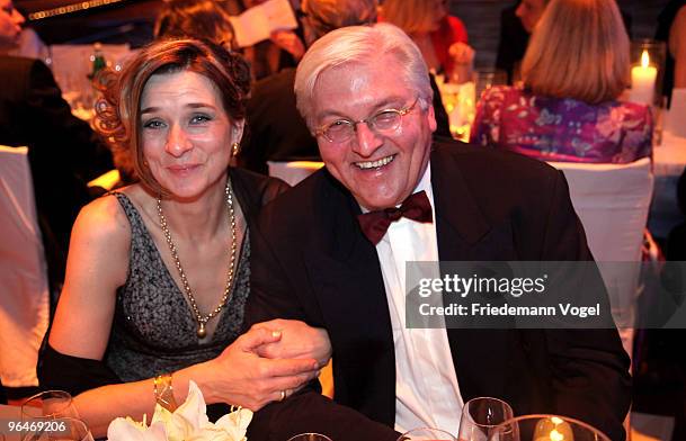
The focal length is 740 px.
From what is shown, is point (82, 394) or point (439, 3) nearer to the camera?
point (82, 394)

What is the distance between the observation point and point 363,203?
74.0 inches

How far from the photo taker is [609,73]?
2943mm

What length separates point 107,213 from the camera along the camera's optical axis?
204 cm

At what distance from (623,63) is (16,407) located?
2.54 meters

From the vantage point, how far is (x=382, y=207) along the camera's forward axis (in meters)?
1.85

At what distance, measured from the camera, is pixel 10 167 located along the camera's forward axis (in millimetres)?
3024

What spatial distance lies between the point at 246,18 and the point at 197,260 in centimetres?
282

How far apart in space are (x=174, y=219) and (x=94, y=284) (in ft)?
1.04

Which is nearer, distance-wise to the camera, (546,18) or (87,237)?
(87,237)

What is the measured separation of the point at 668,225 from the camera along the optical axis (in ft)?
11.7

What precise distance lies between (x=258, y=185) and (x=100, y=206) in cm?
47

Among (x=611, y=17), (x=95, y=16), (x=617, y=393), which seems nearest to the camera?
(x=617, y=393)

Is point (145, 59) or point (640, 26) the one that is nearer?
point (145, 59)

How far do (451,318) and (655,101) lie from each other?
245cm

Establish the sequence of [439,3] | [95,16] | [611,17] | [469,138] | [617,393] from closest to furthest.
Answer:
1. [617,393]
2. [611,17]
3. [469,138]
4. [439,3]
5. [95,16]

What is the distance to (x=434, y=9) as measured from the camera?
4503 millimetres

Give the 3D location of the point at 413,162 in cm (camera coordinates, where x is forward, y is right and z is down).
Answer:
(180, 17, -14)

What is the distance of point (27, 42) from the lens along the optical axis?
4.70 meters

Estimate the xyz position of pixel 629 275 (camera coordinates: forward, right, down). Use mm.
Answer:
(2903, 1119, 214)

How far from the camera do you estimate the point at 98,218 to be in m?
2.01

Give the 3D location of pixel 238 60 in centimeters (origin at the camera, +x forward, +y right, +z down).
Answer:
(219, -31, -47)

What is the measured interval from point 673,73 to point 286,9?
2.59 meters
